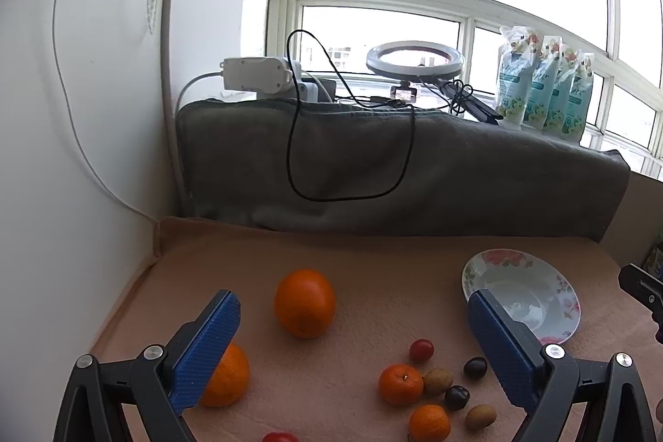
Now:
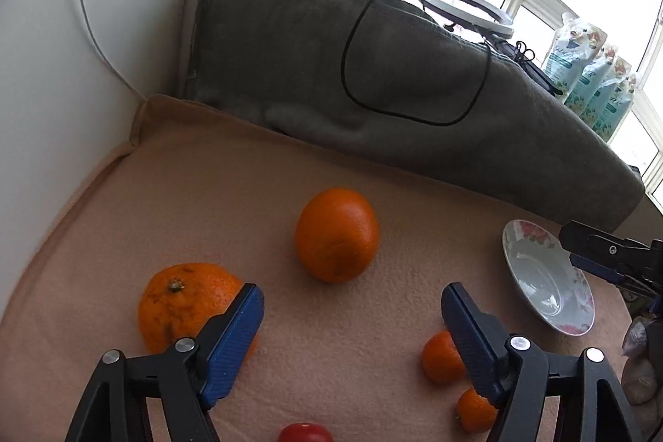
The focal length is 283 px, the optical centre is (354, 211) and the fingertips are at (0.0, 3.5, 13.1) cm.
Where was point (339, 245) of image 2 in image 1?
[298, 310]
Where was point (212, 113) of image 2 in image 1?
[210, 224]
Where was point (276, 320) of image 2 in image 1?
[266, 368]
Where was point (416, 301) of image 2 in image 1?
[378, 343]
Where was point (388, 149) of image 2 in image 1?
[349, 223]
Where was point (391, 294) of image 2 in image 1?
[355, 341]
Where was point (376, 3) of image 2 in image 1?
[302, 111]
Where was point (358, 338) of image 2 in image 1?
[328, 376]
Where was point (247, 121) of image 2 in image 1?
[237, 225]
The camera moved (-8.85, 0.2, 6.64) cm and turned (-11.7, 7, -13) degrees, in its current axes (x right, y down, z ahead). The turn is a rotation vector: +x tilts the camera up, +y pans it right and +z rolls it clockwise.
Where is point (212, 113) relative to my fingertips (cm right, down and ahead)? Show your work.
Match in image 1: (210, 224)
Lens distortion: large, but it has little effect on this depth
Without the rotation = (210, 224) rotated by (11.7, -7, 13) degrees = (167, 124)
Disparity in x = 167 − 212 = -45 px
Pixels from centre = 167 − 354 = -187 px
Depth = (focal length × move right − pixels from centre × move ahead) ÷ disparity = (283 × (-8.85) − (-187) × 6.64) ÷ (-45) = (-2504.55 − (-1241.68)) ÷ (-45) = -1262.87 ÷ (-45) = 28.1 cm
Right of the camera ≈ -16.3 cm
Down from the camera ≈ -11.1 cm
Offset = (right, down, depth) − fingertips = (-16.3, -11.1, 28.1) − (0.0, 3.5, 13.1) = (-16.3, -14.6, 15.0) cm
Would the fingertips close on that exact spot? no
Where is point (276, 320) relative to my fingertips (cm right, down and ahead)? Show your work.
Match in image 1: (266, 368)
Lens distortion: too large to triangulate
Depth by eye ≈ 17.9 cm
Right of the camera ≈ -5.4 cm
Down from the camera ≈ 7.5 cm
Offset = (right, down, depth) − fingertips = (-5.4, 7.5, 17.9) − (0.0, 3.5, 13.1) = (-5.4, 4.0, 4.8) cm
Would the fingertips close on that exact spot? no
